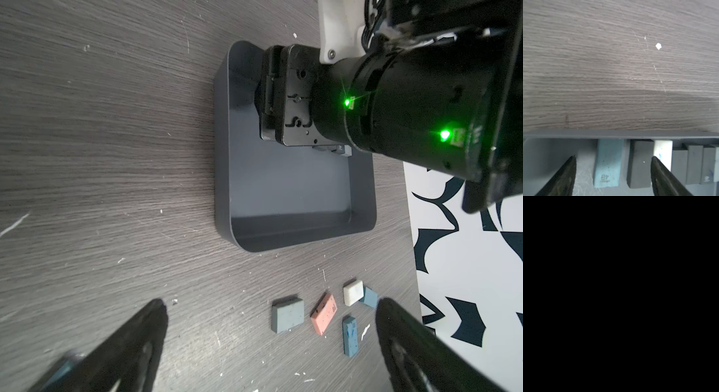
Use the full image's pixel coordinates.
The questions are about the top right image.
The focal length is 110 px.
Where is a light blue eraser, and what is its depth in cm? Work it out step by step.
Position in the image: (608, 163)
Opposite edges: (595, 161), (621, 165)
Span in pixels = √((621 - 595)² + (165 - 161)²) = 26 px
True span ≈ 2.7 cm
Depth = focal length × true span / span in pixels = 110 × 2.7 / 26 = 11.4 cm
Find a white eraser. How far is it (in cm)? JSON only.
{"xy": [663, 151], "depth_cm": 12.3}
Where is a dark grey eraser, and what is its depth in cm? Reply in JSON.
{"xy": [639, 164], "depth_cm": 11.8}
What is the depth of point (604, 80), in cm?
11.4
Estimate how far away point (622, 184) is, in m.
0.121
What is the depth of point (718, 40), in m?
0.160
